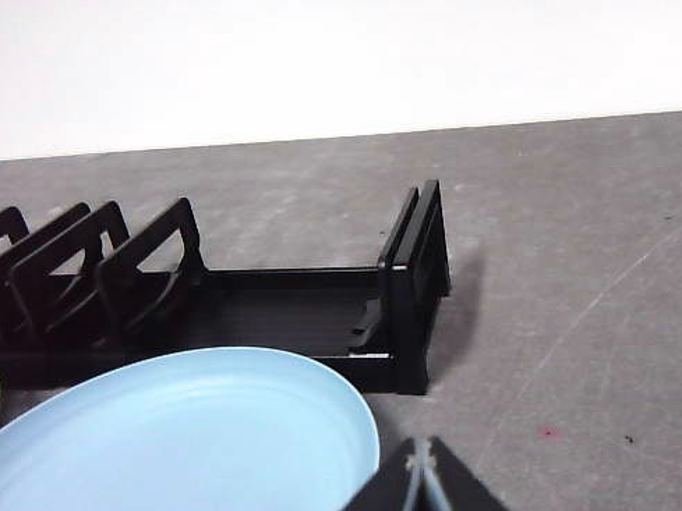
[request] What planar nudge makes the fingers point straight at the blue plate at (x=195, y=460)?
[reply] 11.4 centimeters to the left, 10.4 centimeters down
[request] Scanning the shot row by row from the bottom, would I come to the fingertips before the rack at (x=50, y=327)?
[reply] yes
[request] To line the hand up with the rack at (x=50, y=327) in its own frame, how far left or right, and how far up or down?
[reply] 22.9 centimeters to the left, 6.6 centimeters down
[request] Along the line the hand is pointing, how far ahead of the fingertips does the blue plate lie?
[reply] 16.0 centimeters
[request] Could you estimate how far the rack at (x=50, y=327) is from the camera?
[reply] 39.1 centimeters
